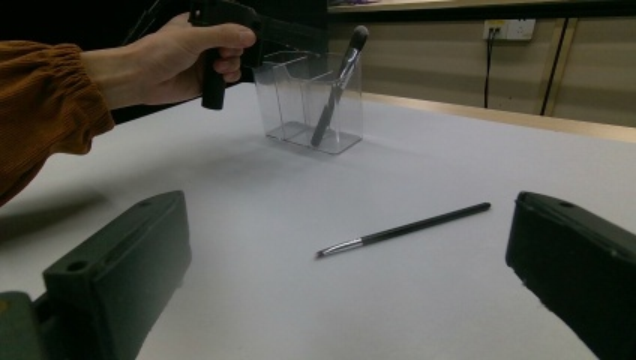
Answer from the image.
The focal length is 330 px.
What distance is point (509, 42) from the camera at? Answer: 127.7cm
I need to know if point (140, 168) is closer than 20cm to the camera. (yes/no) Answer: No
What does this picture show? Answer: A thin brush lies on a white table between two dark gripper jaws, while a hand holds a black object near a clear divided container with another brush in it.
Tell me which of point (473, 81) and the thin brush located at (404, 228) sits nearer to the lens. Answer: The thin brush located at (404, 228)
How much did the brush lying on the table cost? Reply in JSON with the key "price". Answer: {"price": "can't tell from the photo"}
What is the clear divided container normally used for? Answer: Holding and organizing small items
